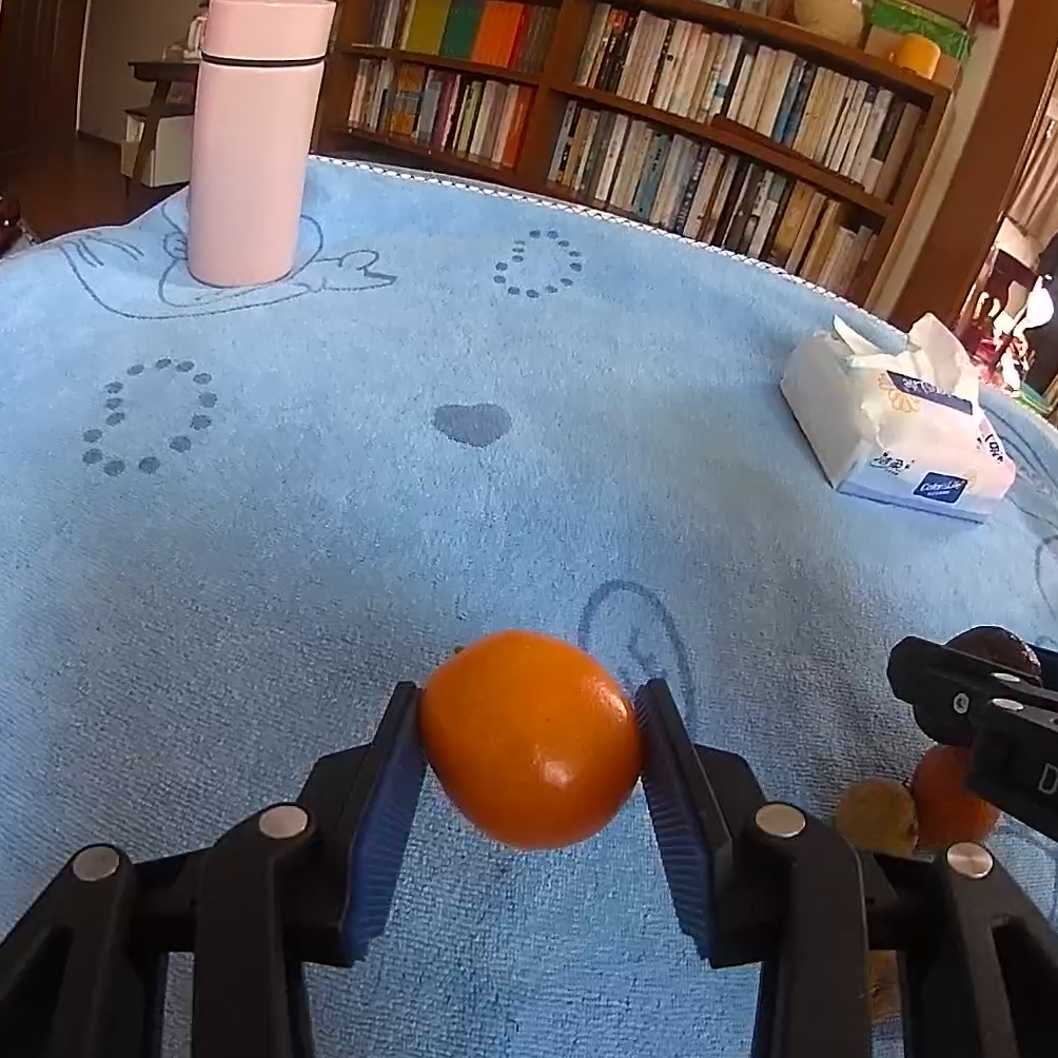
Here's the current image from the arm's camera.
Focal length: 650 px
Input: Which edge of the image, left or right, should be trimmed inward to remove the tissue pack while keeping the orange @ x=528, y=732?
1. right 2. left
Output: 1. right
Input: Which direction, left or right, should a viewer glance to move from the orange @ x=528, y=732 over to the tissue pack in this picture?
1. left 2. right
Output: 2. right
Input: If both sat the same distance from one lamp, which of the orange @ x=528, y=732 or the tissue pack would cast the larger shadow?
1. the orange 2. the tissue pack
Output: 2. the tissue pack
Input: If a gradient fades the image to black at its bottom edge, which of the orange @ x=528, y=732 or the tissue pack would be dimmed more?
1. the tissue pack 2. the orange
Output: 2. the orange
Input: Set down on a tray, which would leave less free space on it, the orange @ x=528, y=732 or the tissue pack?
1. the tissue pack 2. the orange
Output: 1. the tissue pack
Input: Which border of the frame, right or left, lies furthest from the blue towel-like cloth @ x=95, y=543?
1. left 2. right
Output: 2. right
